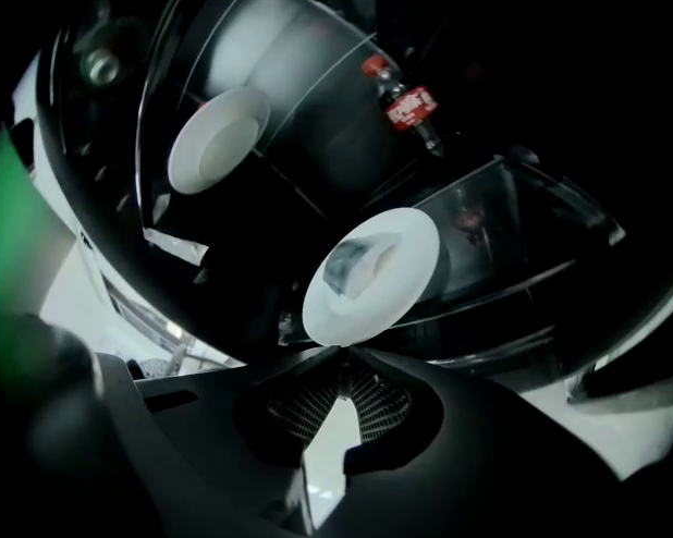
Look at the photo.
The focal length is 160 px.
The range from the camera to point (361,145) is 22.1 centimeters.
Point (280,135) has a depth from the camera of 22.4 centimeters.
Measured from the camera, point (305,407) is 7.1 centimeters away.
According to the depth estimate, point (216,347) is 14.2 centimeters from the camera.
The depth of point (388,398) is 6.8 centimeters.
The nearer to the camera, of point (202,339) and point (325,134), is point (202,339).
